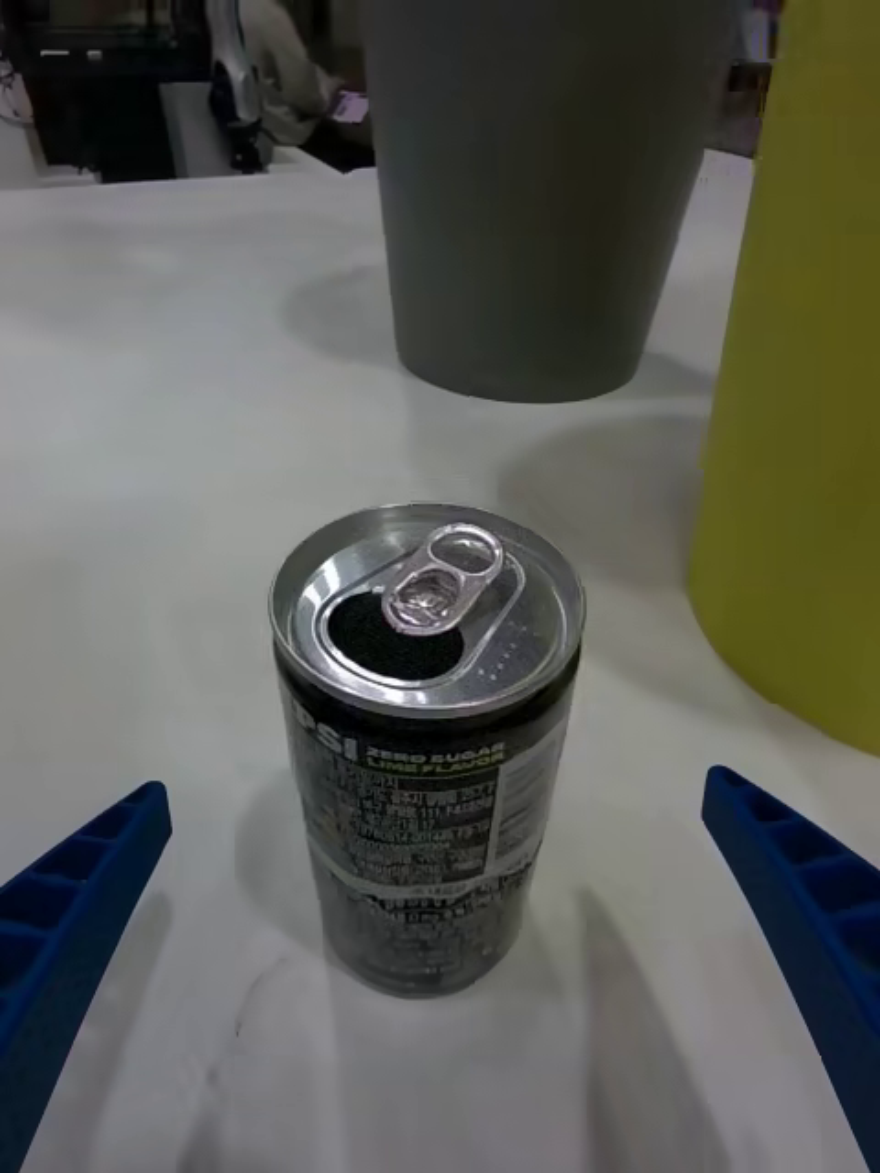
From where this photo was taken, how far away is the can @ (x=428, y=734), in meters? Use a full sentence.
The camera is separated from the can @ (x=428, y=734) by 0.105 m.
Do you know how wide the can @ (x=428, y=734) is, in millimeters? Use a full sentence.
The physical width of the can @ (x=428, y=734) comes out to 49 mm.
